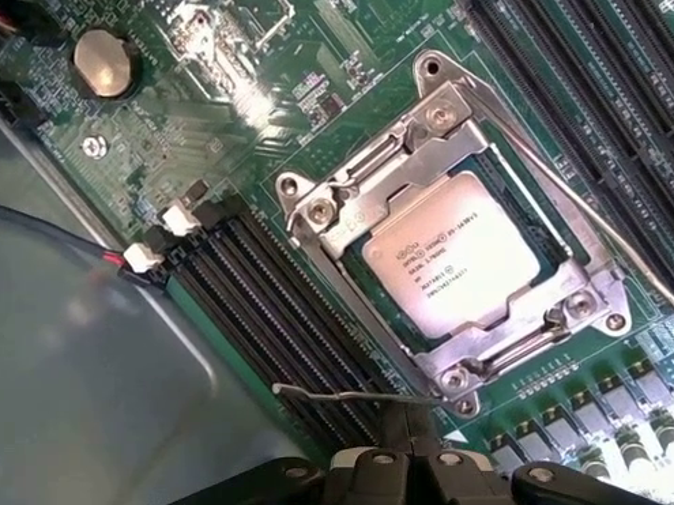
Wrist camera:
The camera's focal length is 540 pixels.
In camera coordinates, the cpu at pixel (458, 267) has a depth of 160 mm.
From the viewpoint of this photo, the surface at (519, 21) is 143 mm away.
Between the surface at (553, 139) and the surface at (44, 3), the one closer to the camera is the surface at (553, 139).
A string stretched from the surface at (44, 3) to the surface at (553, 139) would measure 165 mm.
